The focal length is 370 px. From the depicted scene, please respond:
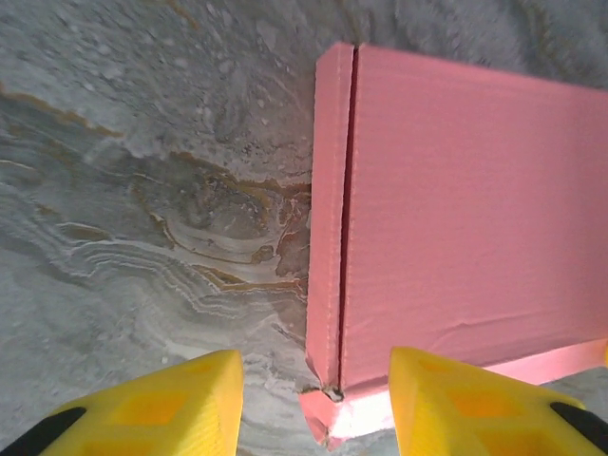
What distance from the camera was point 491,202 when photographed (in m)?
0.165

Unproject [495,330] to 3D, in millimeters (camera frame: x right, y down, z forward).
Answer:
(88, 48, 174)

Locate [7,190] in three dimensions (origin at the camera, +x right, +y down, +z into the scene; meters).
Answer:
(-0.098, -0.012, 0.119)

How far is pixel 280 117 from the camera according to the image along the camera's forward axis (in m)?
0.149

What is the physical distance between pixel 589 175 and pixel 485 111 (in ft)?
0.261

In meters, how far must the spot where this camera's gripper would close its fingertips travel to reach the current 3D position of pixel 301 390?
0.088

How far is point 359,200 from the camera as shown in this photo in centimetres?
13.7

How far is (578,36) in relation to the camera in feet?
0.674

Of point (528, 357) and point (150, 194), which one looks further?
point (528, 357)

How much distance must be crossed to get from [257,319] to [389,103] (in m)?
0.102

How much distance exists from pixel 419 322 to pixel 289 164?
0.277 feet

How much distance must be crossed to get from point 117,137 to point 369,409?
140mm

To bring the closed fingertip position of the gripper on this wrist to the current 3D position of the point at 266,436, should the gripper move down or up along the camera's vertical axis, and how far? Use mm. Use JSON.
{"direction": "down", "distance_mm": 60}

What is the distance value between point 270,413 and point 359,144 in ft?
0.407

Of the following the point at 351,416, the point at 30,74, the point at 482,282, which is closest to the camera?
the point at 30,74

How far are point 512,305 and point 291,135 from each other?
131mm

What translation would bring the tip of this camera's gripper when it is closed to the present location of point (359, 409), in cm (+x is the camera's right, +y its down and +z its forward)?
(1.9, 3.7, 5.4)

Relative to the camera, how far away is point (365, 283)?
0.142 meters

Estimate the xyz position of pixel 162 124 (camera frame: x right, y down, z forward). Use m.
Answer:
(-0.052, -0.037, 0.134)

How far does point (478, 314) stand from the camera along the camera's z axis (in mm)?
168

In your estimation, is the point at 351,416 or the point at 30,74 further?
the point at 351,416

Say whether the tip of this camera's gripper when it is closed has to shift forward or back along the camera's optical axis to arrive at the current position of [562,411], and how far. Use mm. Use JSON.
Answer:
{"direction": "back", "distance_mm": 33}

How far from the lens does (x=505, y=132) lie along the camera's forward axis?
165mm

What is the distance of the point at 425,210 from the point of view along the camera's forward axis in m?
0.150

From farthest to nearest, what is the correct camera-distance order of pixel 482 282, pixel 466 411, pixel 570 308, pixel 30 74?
pixel 570 308 → pixel 482 282 → pixel 30 74 → pixel 466 411

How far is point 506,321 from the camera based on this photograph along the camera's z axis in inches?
6.95

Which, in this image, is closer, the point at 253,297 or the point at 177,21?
the point at 177,21
